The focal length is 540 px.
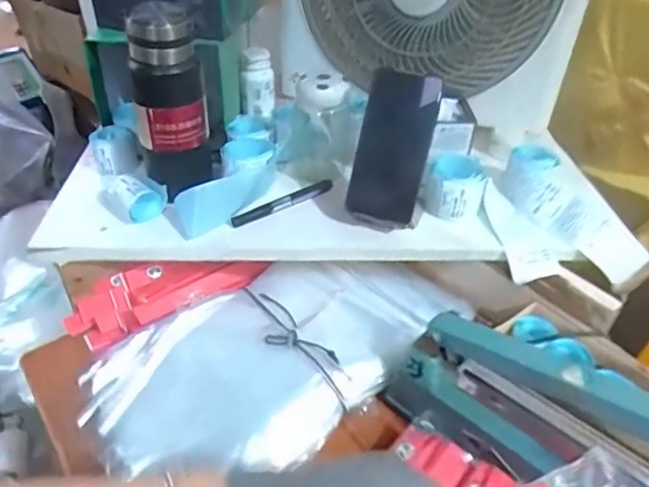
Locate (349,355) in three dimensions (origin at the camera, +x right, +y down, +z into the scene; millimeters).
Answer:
(27, 122, 583)

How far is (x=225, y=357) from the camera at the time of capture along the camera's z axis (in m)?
0.578

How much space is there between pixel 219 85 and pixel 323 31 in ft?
0.651

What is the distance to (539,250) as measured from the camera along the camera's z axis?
60.5 centimetres

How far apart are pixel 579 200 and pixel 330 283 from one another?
11.98 inches

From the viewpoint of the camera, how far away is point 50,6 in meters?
1.302

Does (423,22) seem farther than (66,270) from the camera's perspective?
Yes

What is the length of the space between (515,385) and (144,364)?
38.3cm

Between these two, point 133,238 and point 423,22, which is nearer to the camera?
point 133,238

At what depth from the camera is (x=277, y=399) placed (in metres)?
0.561

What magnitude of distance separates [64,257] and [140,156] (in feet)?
0.592

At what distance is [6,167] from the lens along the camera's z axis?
1260mm

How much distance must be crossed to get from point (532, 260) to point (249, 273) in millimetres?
328

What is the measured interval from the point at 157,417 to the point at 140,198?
0.247 m

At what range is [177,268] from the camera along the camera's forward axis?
2.145ft

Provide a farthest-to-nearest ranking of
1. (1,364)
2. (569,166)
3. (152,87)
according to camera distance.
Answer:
1. (1,364)
2. (569,166)
3. (152,87)

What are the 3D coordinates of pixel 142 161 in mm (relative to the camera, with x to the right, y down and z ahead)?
(-245, -110, 707)

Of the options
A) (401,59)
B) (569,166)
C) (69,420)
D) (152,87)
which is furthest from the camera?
(401,59)

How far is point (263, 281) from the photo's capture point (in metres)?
0.644

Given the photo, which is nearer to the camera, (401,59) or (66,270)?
(66,270)

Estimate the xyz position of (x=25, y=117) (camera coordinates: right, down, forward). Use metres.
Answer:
(-0.765, -0.321, 1.335)

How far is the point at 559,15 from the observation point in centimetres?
66.1

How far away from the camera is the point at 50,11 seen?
1317mm
